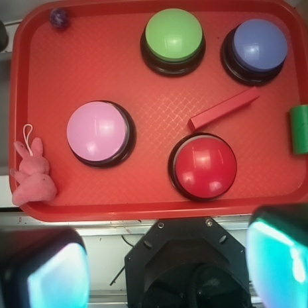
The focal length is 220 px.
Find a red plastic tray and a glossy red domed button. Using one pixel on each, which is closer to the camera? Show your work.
Red plastic tray: at (154, 73), depth ~ 29.5 cm
Glossy red domed button: at (203, 166), depth ~ 25.4 cm
Compare the depths: 25.4 < 29.5
Answer: glossy red domed button
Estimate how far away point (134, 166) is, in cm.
28.9
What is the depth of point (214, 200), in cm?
28.7
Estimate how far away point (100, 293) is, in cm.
28.0
